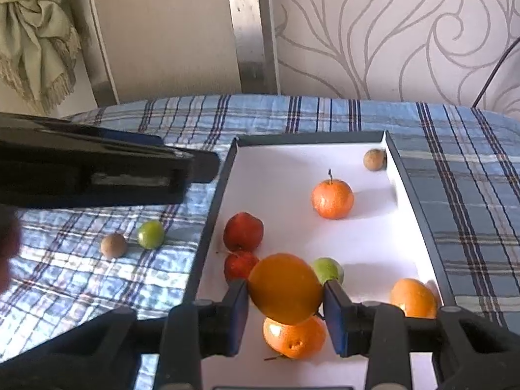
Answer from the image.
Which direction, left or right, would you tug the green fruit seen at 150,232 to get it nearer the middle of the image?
Right
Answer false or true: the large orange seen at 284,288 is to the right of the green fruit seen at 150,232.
True
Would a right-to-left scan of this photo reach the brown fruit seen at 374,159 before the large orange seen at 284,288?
Yes
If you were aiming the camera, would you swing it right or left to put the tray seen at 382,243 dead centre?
Right
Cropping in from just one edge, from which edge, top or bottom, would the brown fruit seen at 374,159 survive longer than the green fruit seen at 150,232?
Bottom
